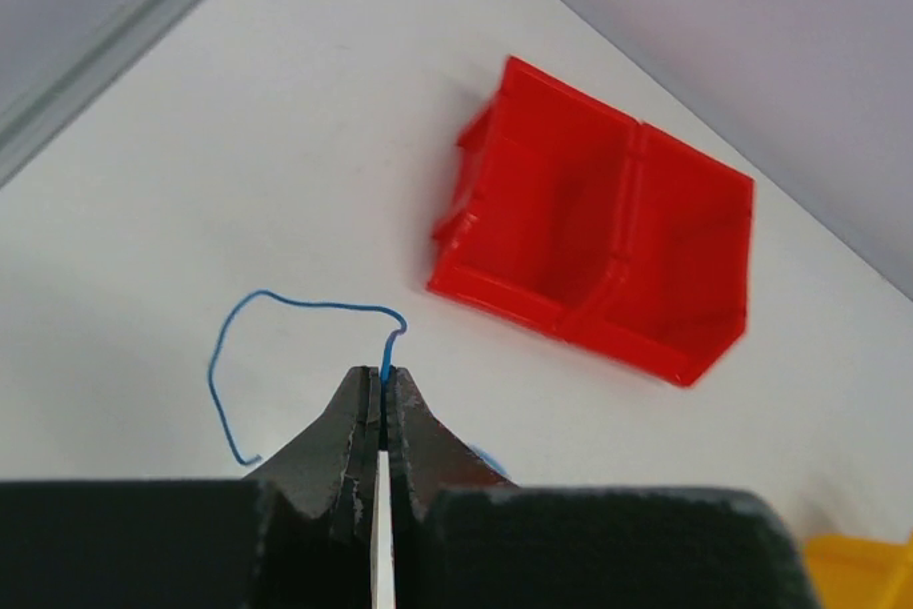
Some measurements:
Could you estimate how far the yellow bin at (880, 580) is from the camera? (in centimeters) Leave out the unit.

42.7

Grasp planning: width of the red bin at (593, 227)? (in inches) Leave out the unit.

9.4

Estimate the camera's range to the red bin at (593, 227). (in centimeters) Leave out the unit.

44.4

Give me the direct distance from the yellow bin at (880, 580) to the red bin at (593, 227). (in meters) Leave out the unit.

0.339

